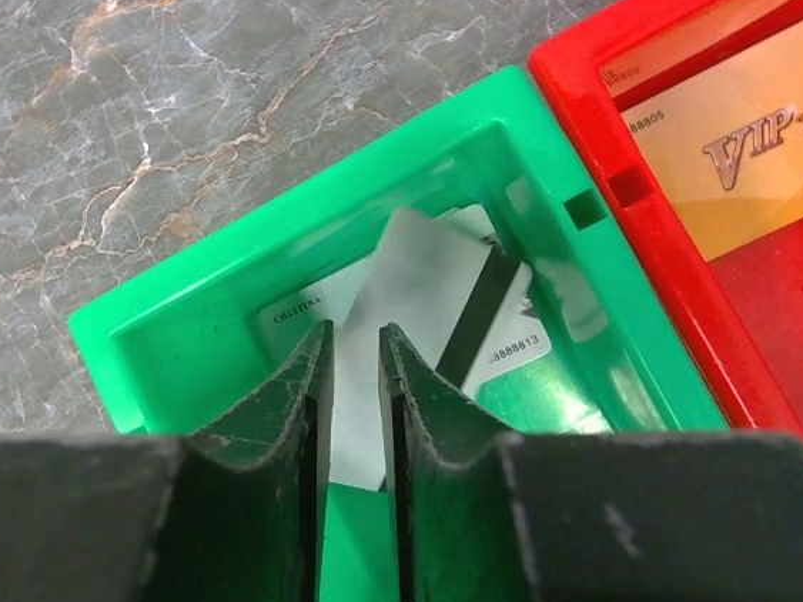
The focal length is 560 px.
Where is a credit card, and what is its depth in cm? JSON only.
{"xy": [728, 140], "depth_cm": 17.3}
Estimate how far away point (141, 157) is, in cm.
21.6
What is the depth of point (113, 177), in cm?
21.8
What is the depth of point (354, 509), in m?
0.198
